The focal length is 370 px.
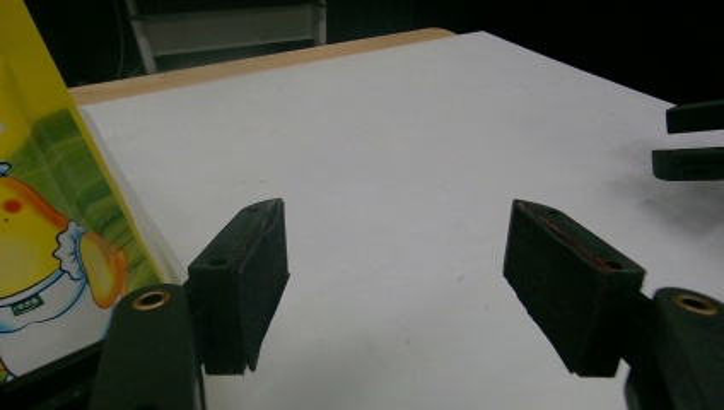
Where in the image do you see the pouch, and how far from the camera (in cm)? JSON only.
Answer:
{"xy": [41, 212], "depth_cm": 11.8}

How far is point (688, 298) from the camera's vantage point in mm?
65

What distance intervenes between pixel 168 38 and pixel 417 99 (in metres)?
1.366

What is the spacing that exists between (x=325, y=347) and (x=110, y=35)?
1.687 meters

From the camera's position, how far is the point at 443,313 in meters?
0.200

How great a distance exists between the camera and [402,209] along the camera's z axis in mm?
260

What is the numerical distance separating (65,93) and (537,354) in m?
0.228

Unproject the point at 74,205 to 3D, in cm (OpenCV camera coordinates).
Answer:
(-10.1, 0.0, 12.9)

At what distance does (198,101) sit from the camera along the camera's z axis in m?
0.352

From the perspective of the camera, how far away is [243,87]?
37.9cm

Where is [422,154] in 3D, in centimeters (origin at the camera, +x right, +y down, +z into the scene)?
(5.1, -4.3, 31.3)

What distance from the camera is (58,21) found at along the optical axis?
122.7cm

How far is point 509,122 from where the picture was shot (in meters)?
0.366

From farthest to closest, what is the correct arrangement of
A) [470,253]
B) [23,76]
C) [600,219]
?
[600,219]
[470,253]
[23,76]

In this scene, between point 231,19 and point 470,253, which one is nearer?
point 470,253

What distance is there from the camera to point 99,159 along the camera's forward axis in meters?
0.140

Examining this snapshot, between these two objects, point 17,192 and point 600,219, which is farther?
point 600,219

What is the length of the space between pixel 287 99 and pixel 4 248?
28.3 centimetres
